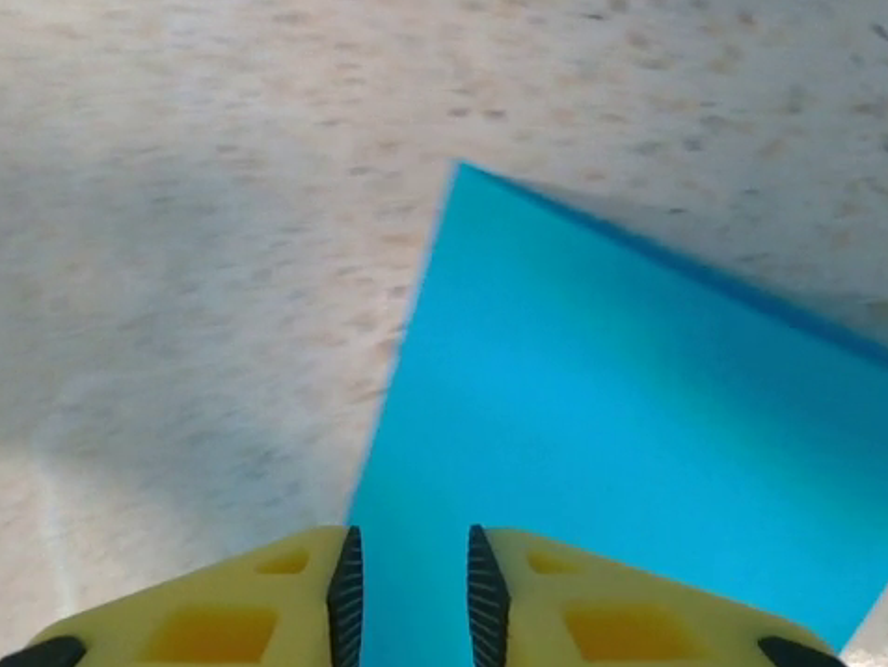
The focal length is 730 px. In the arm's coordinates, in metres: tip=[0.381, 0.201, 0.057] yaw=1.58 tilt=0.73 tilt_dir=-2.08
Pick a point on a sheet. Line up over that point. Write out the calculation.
Sheet: pixel (645, 435)
Going straight down, the gripper lands at: (590, 448)
Offset right in the image ≈ 0.010 m
Offset up in the image ≈ 0.004 m
Image right, in the arm's axes = (cos(yaw), sin(yaw)) = (cos(1.58), sin(1.58)) = (-0.009, 1.000)
Image up, in the arm's axes = (-sin(yaw), cos(yaw)) = (-1.000, -0.009)
Move = offset right × image right + offset up × image up = 0.010 × (-0.009, 1.000) + 0.004 × (-1.000, -0.009) = (-0.004, 0.010) m
Goal = tip + move = (0.381, 0.201) + (-0.004, 0.010) = (0.377, 0.211) m
Length of the move = √((-0.004)² + 0.010²) = 0.011 m
Lined up to begin with (within 0.02 m)? 0.011 < 0.02, so yes
